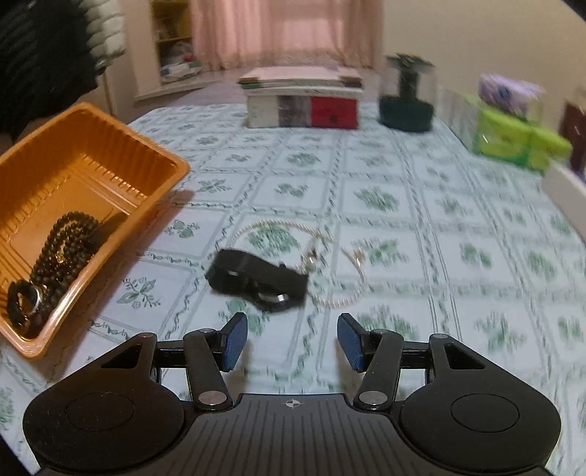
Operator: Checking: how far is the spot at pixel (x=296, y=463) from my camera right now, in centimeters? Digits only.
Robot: 3.8
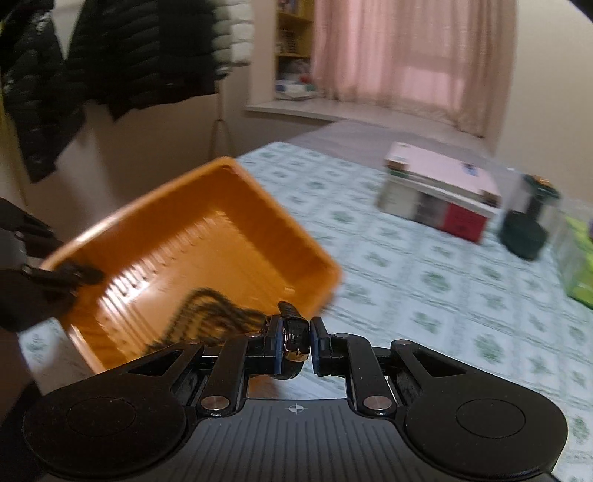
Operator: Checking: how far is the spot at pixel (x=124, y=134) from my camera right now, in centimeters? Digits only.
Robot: 110.0
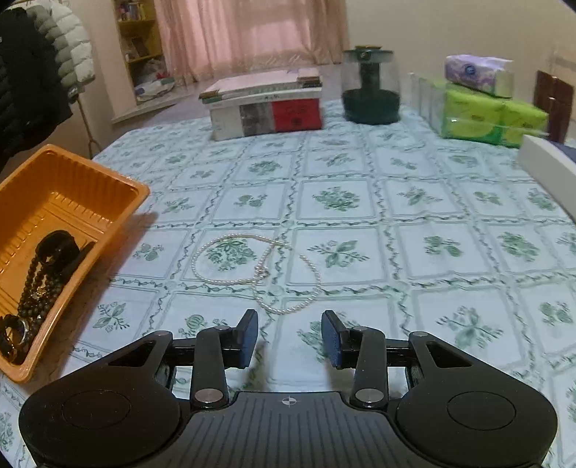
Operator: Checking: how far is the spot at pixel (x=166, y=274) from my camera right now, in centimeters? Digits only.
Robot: 24.6
